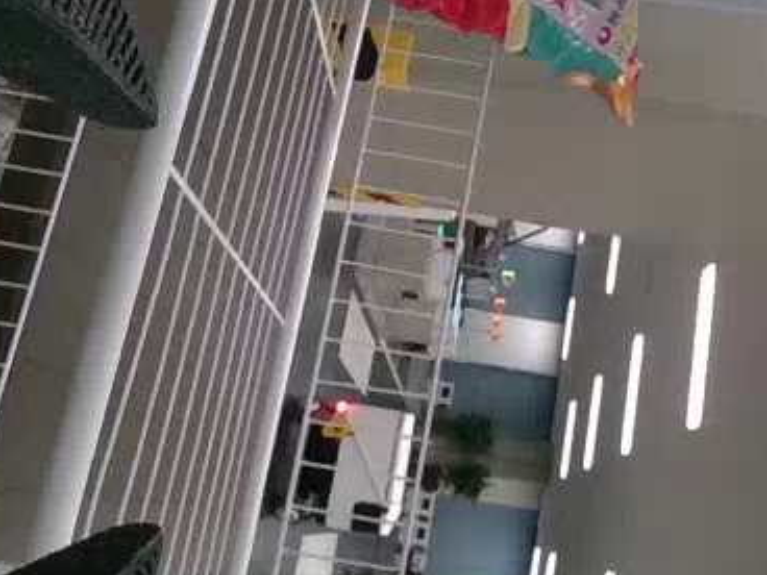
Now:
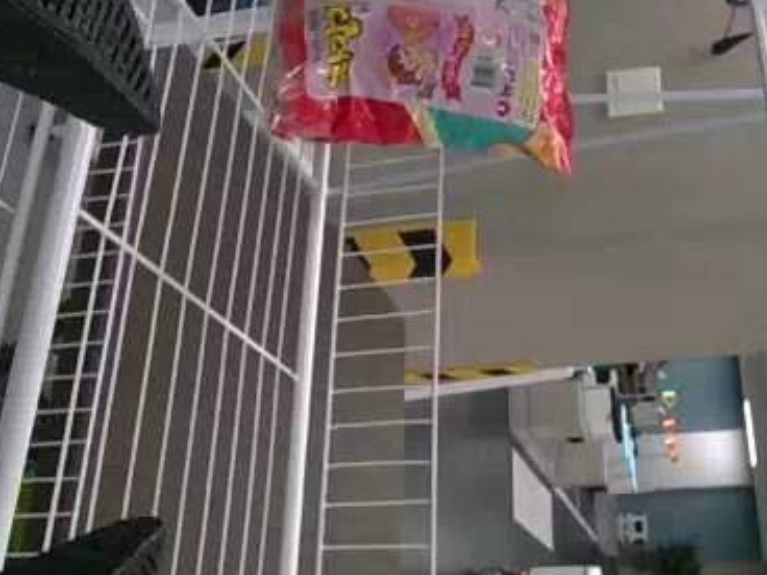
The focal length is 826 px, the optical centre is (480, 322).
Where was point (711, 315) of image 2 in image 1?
[606, 194]
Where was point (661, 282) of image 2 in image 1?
[574, 147]
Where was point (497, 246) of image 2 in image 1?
[432, 66]
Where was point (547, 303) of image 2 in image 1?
[458, 139]
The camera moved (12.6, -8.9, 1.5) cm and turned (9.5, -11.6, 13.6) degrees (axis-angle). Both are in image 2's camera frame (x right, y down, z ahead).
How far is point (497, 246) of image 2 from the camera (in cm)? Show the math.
In image 1: (432, 66)
Lens distortion: small
Corrected for the turn = (432, 66) rotated by (-9.5, 11.6, -13.6) degrees = (556, 207)
Shift in x = 556 - 497 = 59 px
Pixels from centre = 556 - 480 = 76 px
Depth = (focal length * move right - pixels from centre * move ahead) / shift = (826 * 12.6 - 76 * 1.5) / 59 = (10407.6 - 114) / 59 = 10293.6 / 59 = 174.5 cm
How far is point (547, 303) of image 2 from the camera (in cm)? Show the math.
In image 1: (458, 139)
Lens distortion: small
Corrected for the turn = (458, 139) rotated by (-9.5, 11.6, -13.6) degrees = (598, 267)
Shift in x = 598 - 547 = 51 px
Pixels from centre = 598 - 480 = 118 px
Depth = (focal length * move right - pixels from centre * move ahead) / shift = (826 * 12.6 - 118 * 1.5) / 51 = (10407.6 - 177) / 51 = 10230.6 / 51 = 200.6 cm
